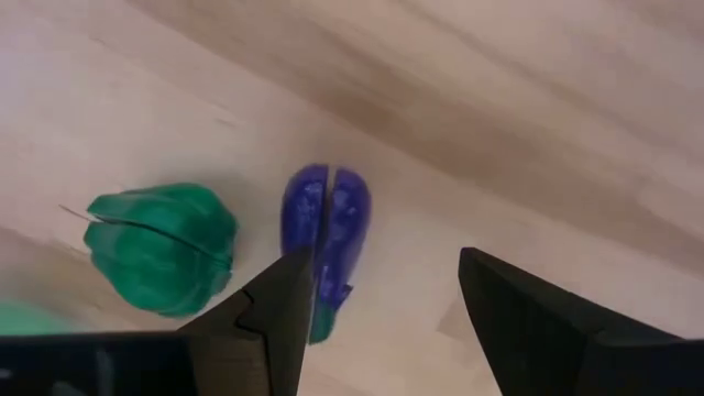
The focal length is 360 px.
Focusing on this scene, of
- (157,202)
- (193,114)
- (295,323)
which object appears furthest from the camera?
(193,114)

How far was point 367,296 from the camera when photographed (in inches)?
6.45

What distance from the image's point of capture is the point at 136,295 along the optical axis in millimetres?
120

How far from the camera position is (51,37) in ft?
0.463

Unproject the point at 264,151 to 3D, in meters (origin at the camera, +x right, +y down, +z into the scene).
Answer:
(-0.035, -0.021, 0.149)

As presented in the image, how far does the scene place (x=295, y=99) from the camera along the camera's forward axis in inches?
5.68

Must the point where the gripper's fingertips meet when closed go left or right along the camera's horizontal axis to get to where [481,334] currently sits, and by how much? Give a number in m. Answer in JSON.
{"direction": "right", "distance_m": 0.025}

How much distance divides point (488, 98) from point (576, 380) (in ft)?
0.361

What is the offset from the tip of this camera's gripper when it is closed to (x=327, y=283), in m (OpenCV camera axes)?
(-0.018, 0.011, 0.018)

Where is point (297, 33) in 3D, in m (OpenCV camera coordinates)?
(-0.020, -0.065, 0.139)

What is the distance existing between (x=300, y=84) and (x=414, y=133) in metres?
0.050

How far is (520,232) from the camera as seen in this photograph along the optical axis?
0.510ft

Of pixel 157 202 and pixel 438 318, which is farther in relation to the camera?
pixel 438 318

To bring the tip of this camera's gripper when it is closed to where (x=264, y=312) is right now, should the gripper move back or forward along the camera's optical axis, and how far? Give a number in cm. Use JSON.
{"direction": "back", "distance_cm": 4.5}

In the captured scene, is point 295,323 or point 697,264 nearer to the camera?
point 295,323

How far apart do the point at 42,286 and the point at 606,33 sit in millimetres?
268

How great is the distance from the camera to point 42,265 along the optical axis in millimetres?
165

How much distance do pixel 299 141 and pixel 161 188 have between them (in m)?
0.056

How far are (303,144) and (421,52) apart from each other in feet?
0.196

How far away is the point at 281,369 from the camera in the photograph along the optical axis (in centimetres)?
7.1

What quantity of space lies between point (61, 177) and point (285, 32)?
117 mm

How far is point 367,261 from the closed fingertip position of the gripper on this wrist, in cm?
5.1

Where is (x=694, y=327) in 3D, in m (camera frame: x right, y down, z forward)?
(0.161, 0.059, 0.164)

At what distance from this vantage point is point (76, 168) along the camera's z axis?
0.503 ft

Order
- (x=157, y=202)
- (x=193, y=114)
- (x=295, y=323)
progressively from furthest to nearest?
(x=193, y=114) > (x=157, y=202) > (x=295, y=323)

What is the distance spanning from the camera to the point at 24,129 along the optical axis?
15.0 centimetres
